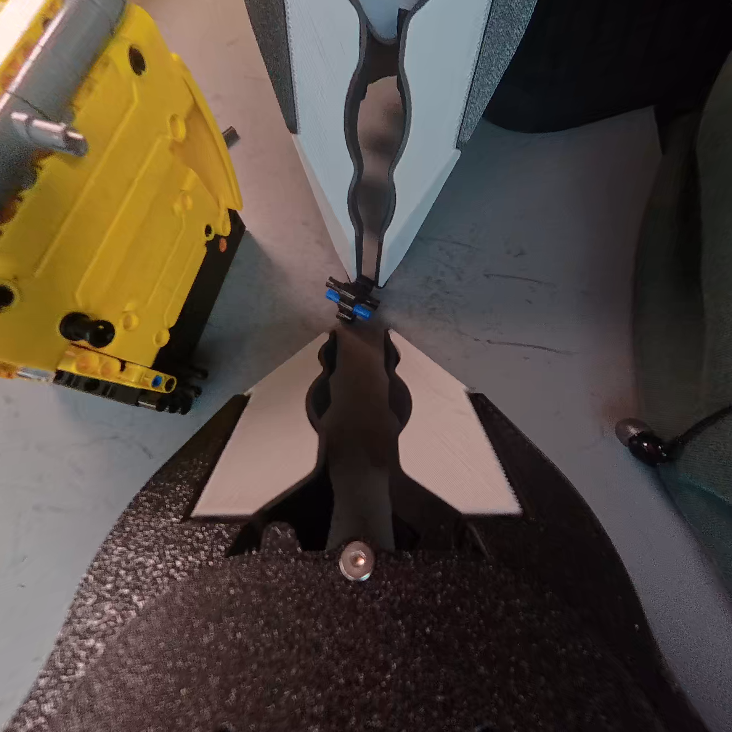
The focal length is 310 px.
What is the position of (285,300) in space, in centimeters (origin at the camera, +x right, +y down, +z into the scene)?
(-4.2, -3.4, 16.1)

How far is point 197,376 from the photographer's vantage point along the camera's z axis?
0.451ft

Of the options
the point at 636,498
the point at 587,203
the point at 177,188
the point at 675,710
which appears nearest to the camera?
the point at 675,710

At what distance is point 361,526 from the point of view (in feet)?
0.45

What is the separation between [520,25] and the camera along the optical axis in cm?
9.5

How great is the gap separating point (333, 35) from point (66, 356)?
5.11 inches

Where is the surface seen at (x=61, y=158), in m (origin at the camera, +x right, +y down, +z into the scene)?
(-0.065, -0.044, 0.066)

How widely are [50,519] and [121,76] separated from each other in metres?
0.17

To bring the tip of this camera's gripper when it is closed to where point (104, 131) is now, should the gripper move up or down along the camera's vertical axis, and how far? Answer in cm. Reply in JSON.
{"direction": "up", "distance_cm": 4.1}

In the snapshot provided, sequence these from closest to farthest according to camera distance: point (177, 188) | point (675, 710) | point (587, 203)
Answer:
1. point (675, 710)
2. point (177, 188)
3. point (587, 203)

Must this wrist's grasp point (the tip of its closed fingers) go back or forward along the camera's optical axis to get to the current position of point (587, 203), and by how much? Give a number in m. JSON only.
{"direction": "forward", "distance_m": 0.021}

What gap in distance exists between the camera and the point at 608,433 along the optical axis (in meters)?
0.14

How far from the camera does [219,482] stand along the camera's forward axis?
2.71 inches

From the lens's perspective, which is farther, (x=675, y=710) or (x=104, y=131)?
(x=104, y=131)

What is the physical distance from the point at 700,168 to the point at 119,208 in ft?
0.78

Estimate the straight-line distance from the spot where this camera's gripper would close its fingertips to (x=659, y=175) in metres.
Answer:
0.19

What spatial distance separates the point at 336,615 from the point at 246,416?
0.06 metres

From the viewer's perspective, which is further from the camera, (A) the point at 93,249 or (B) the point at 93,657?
(A) the point at 93,249

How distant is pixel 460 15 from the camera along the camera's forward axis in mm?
95

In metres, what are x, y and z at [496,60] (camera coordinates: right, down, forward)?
(0.043, -0.100, 0.100)

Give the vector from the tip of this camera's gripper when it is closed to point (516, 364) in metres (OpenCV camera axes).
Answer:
(0.075, 0.014, 0.000)

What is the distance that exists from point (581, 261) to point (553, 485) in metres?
0.15

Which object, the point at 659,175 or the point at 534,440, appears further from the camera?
the point at 659,175

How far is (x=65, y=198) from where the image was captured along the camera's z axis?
6.8 centimetres

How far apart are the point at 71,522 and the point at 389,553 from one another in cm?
16.1

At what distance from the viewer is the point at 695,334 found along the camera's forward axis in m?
0.13

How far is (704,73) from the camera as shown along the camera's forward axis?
183mm
